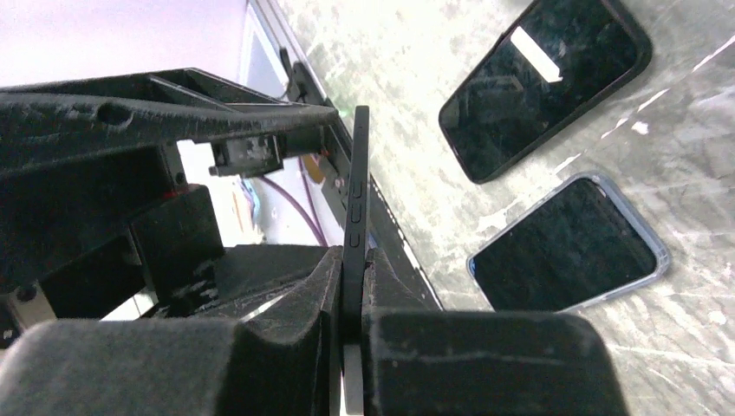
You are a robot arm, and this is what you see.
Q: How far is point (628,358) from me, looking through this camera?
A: I'd estimate 252 mm.
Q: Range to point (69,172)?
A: Looks like 135 mm.
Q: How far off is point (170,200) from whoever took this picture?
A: Approximately 177 mm.
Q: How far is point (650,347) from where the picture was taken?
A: Around 238 mm.
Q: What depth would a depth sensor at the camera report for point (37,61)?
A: I'd say 567 mm.
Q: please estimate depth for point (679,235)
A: Roughly 210 mm from the viewpoint.
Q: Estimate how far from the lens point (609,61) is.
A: Looks like 207 mm.
